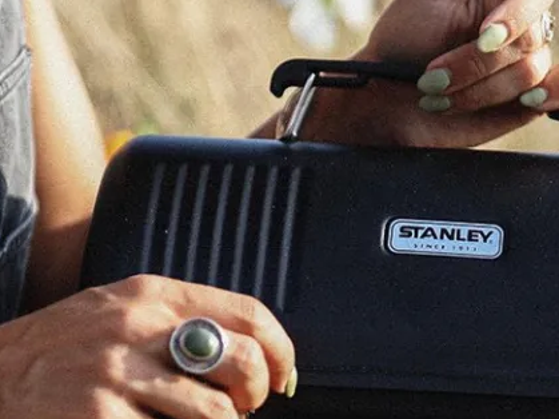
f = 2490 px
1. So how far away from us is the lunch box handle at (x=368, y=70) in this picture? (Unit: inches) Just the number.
45.5
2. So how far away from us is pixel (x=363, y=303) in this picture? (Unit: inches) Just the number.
42.3
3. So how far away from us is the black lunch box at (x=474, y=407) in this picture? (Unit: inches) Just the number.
41.9
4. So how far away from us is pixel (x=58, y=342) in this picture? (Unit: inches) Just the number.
39.7
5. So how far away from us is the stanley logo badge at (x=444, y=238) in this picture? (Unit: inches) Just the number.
42.8
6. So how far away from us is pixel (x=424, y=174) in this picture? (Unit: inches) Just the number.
43.8
